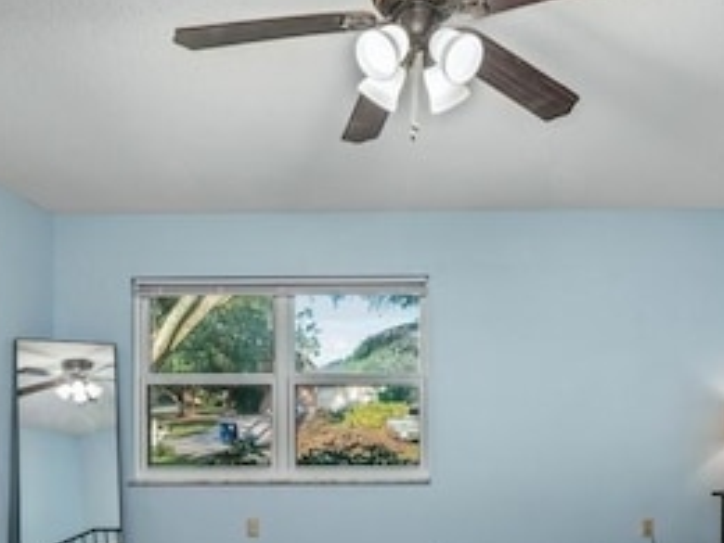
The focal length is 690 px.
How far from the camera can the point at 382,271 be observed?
467 cm

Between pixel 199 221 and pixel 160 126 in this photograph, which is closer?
pixel 160 126

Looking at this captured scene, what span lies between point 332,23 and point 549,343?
10.0 ft

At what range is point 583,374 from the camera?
4.43 metres

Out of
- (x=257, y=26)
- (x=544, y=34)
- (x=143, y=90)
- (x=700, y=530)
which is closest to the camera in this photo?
(x=257, y=26)

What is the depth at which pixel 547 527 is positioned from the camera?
14.0 feet

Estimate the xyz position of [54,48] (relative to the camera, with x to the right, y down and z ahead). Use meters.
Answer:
(-1.06, -0.74, 2.74)

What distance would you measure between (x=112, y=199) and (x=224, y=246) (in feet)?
2.32

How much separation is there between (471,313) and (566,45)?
2.29 metres

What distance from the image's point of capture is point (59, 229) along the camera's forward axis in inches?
195

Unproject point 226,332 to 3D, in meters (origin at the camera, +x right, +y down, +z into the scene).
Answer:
(-0.89, 0.45, 4.82)

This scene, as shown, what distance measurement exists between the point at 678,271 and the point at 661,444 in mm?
1152

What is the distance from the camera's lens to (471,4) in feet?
6.12

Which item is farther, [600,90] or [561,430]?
[561,430]

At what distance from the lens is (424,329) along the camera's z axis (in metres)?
4.61

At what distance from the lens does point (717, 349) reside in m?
4.36

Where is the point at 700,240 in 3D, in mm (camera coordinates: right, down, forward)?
(2258, -186, 4506)

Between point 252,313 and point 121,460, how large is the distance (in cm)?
129

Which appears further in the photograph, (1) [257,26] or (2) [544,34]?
(2) [544,34]

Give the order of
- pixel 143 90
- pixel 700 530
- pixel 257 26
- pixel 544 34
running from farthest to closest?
pixel 700 530, pixel 143 90, pixel 544 34, pixel 257 26

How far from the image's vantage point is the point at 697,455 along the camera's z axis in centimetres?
425

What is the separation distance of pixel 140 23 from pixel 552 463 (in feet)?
11.0

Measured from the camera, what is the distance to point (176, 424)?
4749mm
